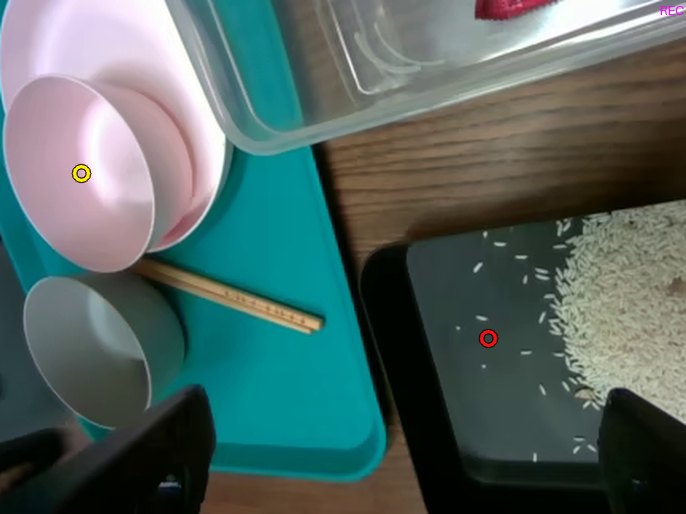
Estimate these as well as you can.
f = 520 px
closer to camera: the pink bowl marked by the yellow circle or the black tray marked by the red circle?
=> The black tray
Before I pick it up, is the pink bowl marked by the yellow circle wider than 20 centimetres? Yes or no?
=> No
